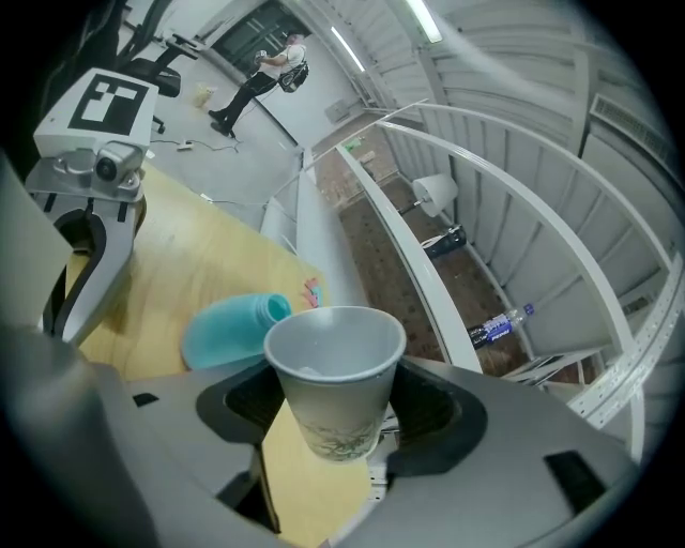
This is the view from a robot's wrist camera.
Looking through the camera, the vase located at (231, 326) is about 10.6 centimeters away.
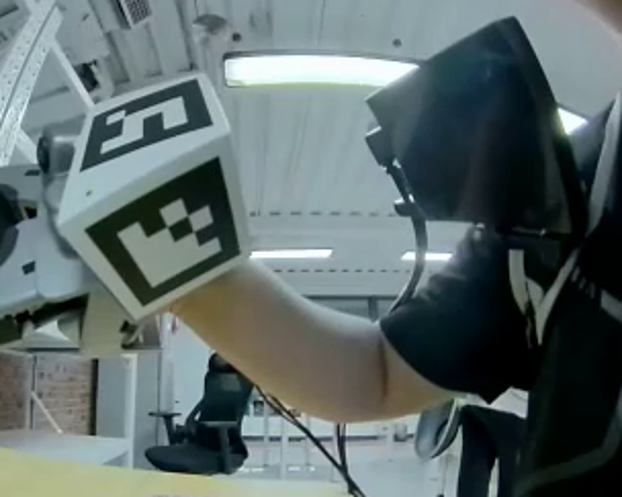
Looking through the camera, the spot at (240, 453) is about 154.8 centimeters away.
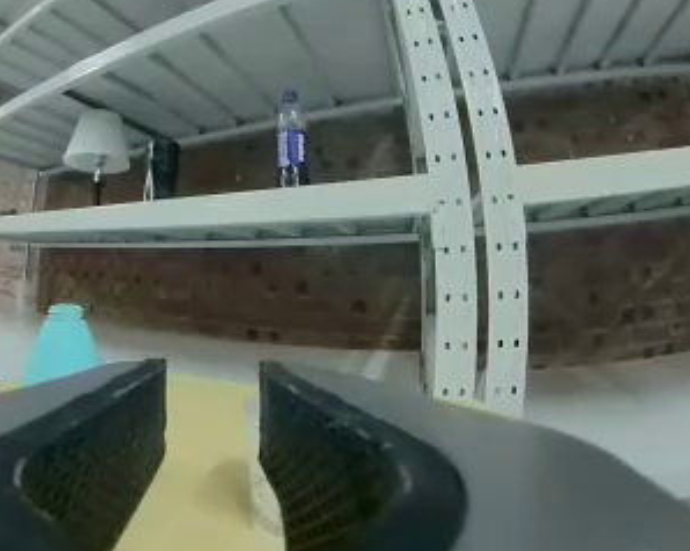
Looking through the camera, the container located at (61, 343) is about 20.0 centimeters away.
